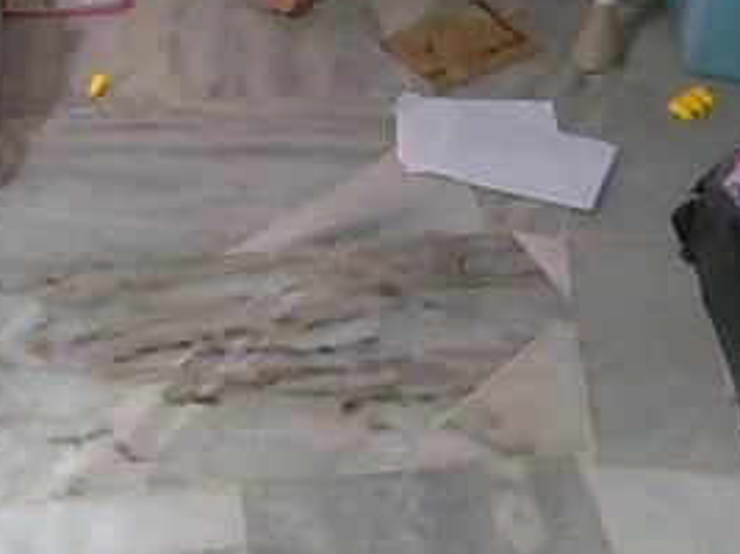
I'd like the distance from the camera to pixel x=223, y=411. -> 110.0 cm or so.
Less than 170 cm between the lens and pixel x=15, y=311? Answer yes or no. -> yes
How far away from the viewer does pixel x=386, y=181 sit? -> The depth is 135.1 cm.
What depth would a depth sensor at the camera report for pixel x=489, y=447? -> Its depth is about 108.0 cm.
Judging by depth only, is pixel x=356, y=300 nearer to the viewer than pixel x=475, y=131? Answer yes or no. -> yes
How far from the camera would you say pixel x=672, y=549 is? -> Depth: 101.4 cm.
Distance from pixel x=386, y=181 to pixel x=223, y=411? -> I get 38.3 cm.
